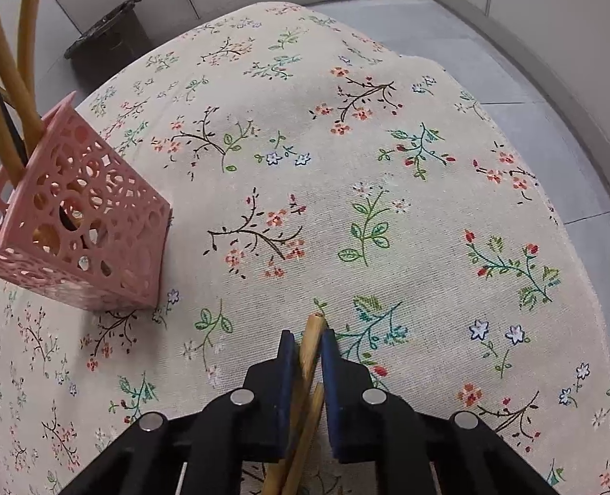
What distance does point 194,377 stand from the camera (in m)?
0.13

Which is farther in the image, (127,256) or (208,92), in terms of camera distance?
(208,92)

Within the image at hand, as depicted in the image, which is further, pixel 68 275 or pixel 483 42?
pixel 483 42

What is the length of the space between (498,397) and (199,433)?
11.9 cm

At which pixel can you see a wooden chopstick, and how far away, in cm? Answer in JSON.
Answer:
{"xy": [309, 349], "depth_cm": 12.2}

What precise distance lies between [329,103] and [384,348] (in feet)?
0.48

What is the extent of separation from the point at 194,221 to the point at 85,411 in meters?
0.15

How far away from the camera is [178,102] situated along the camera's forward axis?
0.21m

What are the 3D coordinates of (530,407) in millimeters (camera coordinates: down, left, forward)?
(70, -103, 90)

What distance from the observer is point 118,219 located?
126 millimetres

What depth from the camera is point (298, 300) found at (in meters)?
0.13

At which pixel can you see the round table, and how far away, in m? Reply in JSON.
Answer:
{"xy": [362, 143], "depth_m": 0.161}

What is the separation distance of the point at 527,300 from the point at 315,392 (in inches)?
4.16

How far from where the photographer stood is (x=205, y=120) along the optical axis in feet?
0.61

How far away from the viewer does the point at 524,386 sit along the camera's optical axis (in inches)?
3.72

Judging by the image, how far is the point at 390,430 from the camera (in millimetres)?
61

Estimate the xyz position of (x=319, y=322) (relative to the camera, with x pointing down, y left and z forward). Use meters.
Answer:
(0.033, -0.006, 0.126)

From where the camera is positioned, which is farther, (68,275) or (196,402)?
(196,402)

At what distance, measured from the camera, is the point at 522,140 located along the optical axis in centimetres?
43.7
